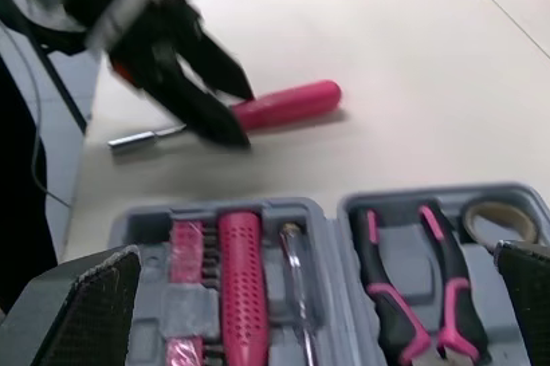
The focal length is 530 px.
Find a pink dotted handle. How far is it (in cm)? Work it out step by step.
Pixel: (243, 288)
Edges: (222, 296), (265, 295)
Size in the image = √((265 − 222)² + (296 − 295)²) = 43 px
Actual size ≈ 2.2 cm
Depth = focal length × actual size ÷ size in the image = 530 × 2.2 ÷ 43 = 27.1 cm
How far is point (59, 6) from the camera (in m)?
0.309
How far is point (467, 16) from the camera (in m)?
0.507
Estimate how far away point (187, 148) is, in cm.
36.7
